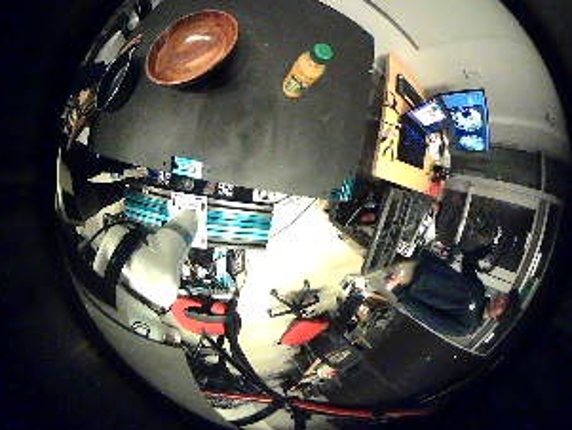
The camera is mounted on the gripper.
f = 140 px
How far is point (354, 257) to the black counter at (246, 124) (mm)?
I get 1945 millimeters.
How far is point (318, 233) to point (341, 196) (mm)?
I get 1016 millimeters.
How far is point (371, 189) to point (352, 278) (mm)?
I get 1412 millimeters.
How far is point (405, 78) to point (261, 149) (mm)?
I get 931 millimeters.
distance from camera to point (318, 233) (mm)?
It's about 1489 millimeters away.
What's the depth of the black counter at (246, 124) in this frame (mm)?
I'd estimate 342 millimeters.
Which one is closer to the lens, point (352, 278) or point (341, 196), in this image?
It looks like point (341, 196) is nearer.
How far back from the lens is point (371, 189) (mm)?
Looks like 1051 millimeters.
